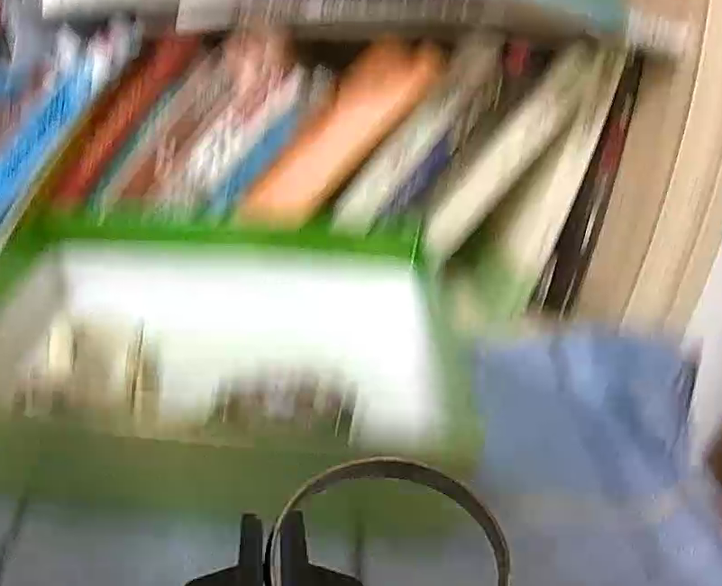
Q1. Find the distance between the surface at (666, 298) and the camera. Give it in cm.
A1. 32.4

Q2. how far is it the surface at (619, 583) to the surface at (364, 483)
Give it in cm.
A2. 15.2

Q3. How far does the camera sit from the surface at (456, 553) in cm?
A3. 24.5

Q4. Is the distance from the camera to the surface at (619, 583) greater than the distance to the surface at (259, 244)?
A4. Nope.

